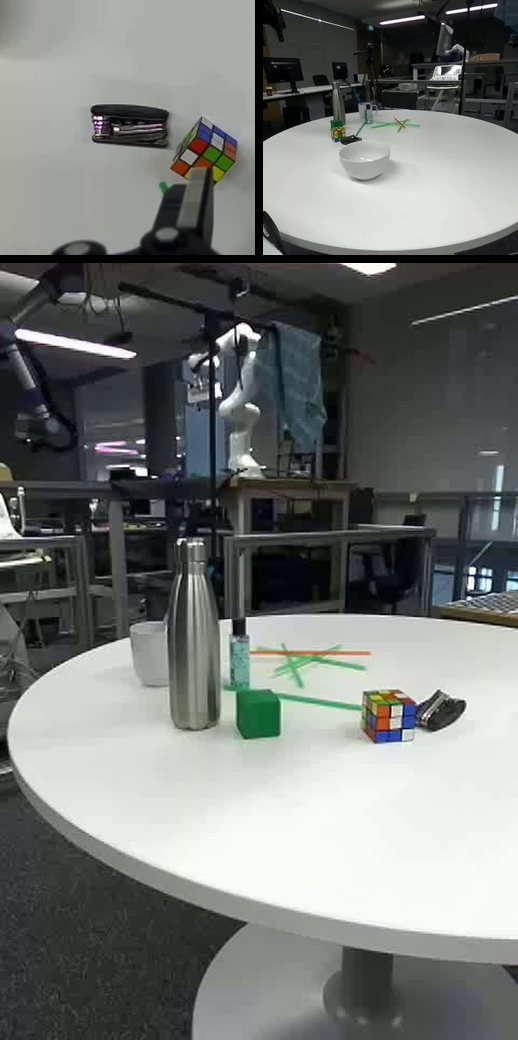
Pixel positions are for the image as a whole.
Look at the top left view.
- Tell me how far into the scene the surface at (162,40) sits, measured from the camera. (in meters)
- Approximately 0.589 meters.
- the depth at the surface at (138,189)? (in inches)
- Approximately 26.8 inches.
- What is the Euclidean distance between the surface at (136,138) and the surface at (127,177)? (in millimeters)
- Approximately 77 millimeters.
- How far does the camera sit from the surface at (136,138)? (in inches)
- Approximately 24.4 inches.
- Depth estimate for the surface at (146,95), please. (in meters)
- Approximately 0.622 meters.
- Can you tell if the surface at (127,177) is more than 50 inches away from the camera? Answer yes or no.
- No.
